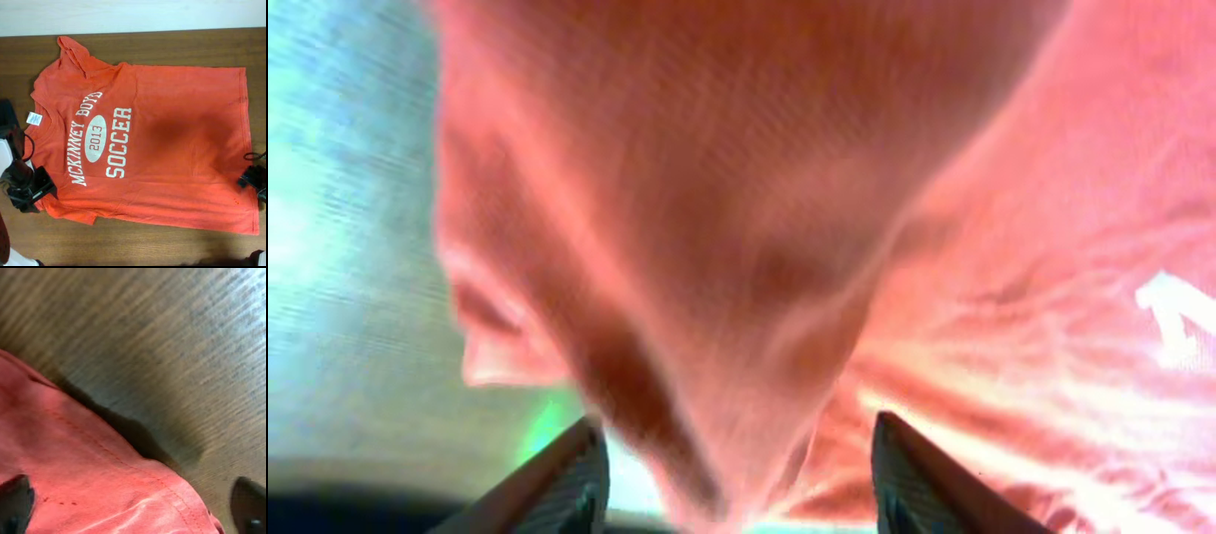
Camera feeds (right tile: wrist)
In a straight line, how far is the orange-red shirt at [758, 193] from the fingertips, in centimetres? 5.0 cm
